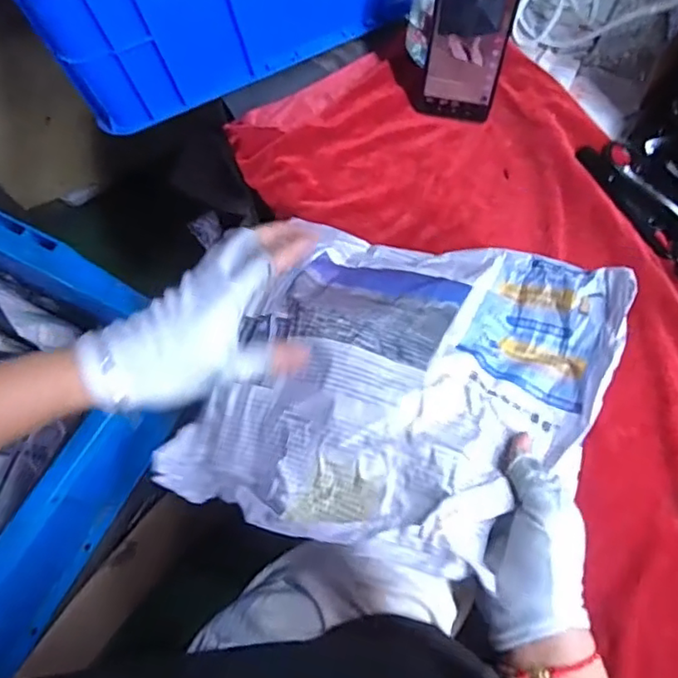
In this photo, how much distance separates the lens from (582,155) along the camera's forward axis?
1.977ft

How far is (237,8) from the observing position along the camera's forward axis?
567 millimetres

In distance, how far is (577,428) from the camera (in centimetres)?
40.4

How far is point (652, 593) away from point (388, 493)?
27.2cm

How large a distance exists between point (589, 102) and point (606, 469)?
1.338ft

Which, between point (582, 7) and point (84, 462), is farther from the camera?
point (582, 7)

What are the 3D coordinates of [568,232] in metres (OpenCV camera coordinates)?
(0.236, -0.111, 0.581)

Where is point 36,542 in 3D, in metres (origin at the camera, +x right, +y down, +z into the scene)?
(-0.231, 0.154, 0.498)

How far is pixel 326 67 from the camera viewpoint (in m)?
0.648

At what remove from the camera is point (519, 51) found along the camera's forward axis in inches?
25.61

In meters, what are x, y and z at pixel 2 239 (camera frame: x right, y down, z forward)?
(-0.287, -0.089, 0.531)

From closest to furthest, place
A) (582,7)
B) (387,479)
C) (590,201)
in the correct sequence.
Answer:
1. (387,479)
2. (590,201)
3. (582,7)

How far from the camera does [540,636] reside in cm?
34.6

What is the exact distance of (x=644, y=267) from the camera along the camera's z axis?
55.9 cm

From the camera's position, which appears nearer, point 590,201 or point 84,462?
point 84,462

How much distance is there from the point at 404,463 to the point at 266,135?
394 mm

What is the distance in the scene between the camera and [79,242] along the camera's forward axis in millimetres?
1294

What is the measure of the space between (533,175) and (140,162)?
2.898ft

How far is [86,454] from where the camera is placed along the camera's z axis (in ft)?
1.579

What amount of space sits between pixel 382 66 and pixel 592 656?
0.580 m

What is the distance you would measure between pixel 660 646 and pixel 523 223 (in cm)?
38.6

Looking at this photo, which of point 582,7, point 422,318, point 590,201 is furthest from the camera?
point 582,7
